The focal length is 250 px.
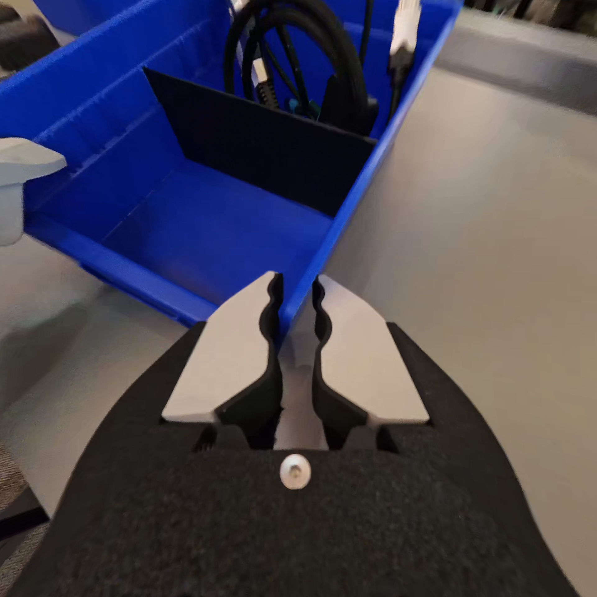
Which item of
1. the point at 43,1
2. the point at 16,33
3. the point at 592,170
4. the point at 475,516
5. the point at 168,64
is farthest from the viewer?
the point at 43,1

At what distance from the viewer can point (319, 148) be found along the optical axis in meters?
0.177

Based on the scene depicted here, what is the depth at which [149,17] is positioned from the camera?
189 millimetres

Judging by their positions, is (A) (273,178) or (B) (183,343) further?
(A) (273,178)

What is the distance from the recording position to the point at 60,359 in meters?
0.190

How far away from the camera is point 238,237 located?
0.224 metres

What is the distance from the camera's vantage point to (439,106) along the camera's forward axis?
0.298m

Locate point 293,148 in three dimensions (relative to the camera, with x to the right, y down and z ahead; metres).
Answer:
(-0.004, -0.112, 0.188)

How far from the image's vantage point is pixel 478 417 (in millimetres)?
63

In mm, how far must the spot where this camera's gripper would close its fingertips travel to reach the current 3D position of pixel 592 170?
328

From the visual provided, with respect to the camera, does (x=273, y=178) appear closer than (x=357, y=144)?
No

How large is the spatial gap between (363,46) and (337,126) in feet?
0.210

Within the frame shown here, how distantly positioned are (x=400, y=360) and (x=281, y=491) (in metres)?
0.050

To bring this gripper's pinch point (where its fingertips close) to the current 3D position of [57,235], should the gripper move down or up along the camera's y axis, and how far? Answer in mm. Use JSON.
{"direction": "up", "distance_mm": 29}

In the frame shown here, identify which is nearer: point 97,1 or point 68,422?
point 68,422

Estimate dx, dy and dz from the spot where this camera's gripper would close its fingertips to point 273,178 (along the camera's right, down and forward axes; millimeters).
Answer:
(-22, -97, 82)

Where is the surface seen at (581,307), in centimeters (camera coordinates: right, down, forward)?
(21.5, 0.7, 19.0)

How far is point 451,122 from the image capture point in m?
0.286

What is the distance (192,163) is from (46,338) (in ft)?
0.666

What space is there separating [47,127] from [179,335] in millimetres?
160

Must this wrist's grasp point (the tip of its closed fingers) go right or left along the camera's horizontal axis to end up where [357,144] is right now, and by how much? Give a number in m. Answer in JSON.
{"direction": "right", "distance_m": 0.039}

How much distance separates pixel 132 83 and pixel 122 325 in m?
0.189

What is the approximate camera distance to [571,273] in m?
0.202

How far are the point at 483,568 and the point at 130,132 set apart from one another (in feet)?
0.976

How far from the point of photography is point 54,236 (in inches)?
6.26

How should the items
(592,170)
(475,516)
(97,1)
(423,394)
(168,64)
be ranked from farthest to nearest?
(97,1)
(592,170)
(168,64)
(423,394)
(475,516)

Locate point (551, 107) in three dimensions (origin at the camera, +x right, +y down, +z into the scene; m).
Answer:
(0.292, -0.221, 0.289)
